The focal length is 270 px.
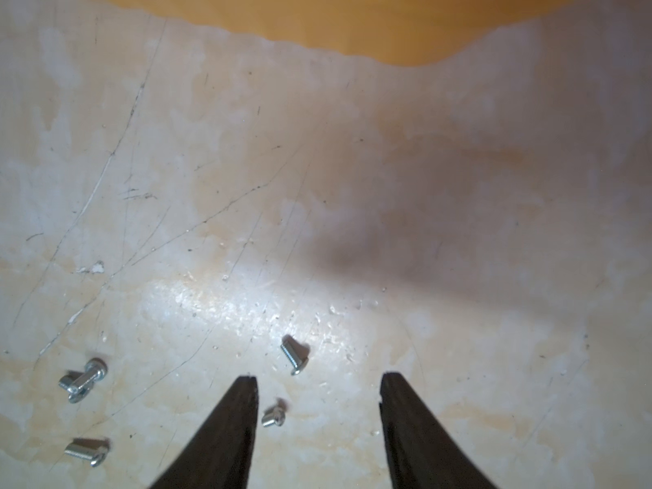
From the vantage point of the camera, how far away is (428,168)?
0.431 ft

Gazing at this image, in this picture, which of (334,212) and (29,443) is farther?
(29,443)

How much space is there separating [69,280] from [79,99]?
0.087m

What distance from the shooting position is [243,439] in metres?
0.082

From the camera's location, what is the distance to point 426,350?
0.151 m

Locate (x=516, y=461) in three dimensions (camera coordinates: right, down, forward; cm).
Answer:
(11.0, 11.8, 16.6)

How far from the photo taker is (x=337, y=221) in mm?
136

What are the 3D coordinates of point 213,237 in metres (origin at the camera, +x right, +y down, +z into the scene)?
(-0.058, -0.003, 0.137)

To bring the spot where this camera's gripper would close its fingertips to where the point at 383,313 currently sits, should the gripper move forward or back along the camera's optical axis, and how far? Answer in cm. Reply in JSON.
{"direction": "forward", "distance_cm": 5.1}

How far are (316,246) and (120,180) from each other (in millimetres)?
102

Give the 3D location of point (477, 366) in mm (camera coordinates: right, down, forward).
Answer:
(82, 61, 153)

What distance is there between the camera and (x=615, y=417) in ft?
0.525

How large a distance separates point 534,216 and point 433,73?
0.261 feet

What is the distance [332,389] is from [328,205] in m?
0.096

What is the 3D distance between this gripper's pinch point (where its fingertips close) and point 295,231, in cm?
7.0

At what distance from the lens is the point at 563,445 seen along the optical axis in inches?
6.44

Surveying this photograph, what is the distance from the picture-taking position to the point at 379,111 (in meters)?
0.126

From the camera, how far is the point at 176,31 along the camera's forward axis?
0.118 metres

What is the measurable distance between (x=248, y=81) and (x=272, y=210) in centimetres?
5.6

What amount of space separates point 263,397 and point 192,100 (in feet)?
0.494

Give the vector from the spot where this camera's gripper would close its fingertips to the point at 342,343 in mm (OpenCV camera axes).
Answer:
(12, 0, 54)

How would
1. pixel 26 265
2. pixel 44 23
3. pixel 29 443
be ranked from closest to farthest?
pixel 44 23, pixel 26 265, pixel 29 443

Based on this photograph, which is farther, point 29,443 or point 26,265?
point 29,443

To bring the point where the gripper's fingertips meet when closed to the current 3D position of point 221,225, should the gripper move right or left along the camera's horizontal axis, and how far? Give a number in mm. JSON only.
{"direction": "left", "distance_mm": 49}

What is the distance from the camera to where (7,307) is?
0.145 meters

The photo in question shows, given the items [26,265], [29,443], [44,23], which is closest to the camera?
[44,23]

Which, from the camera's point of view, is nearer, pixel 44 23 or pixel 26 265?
pixel 44 23
